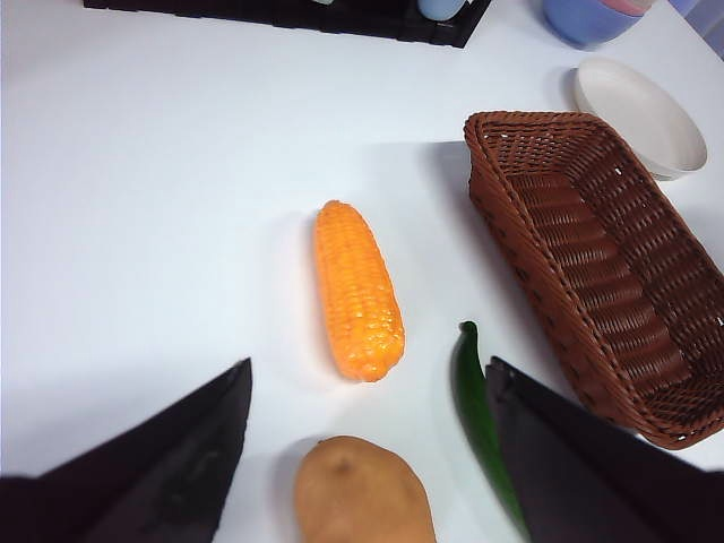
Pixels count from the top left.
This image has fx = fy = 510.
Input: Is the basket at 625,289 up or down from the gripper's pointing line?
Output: down
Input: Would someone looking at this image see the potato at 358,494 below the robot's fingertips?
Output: yes
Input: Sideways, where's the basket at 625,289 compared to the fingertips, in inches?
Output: right 8.6 in
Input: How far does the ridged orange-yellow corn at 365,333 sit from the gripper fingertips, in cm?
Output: 17.1 cm
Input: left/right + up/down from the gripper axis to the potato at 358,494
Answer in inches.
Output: left 0.2 in; down 4.6 in
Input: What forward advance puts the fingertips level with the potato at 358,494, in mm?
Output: 82 mm
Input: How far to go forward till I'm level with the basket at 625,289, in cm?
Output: 29.6 cm
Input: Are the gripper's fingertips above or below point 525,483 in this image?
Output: above
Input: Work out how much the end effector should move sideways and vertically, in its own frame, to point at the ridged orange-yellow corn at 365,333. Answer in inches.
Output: left 0.1 in; down 2.7 in
